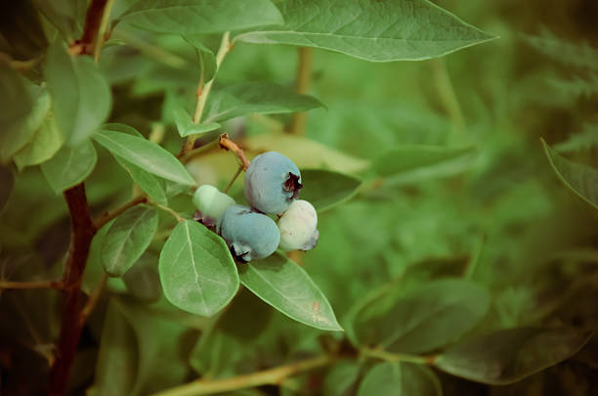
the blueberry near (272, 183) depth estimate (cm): 18
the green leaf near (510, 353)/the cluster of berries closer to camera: cluster of berries
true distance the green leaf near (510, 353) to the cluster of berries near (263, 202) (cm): 9
